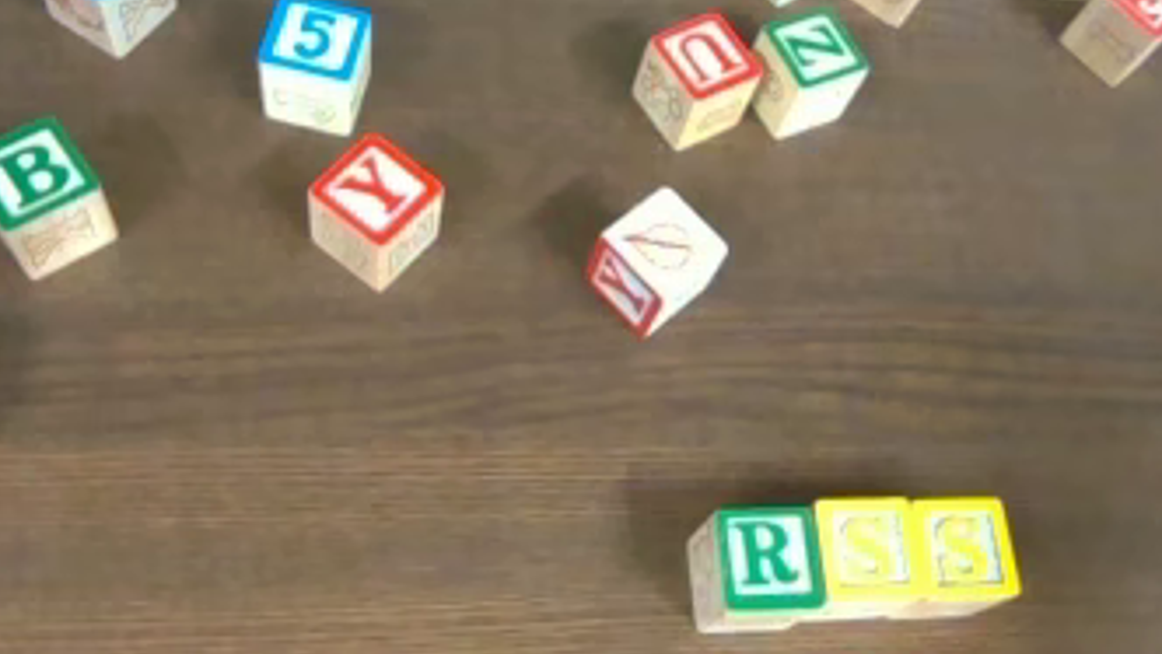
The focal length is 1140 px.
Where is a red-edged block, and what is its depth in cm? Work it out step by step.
Pixel: (372, 197)
Edges: (332, 253), (421, 164)
Apparent size = sqrt((421 - 332)^2 + (253 - 164)^2) = 126 px
Physical size ≈ 4.0 cm
Distance from the camera = focal length * physical size / apparent size = 1140 * 4.0 / 126 = 36.2 cm
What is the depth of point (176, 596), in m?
0.320
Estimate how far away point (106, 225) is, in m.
0.349
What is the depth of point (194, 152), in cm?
37.4
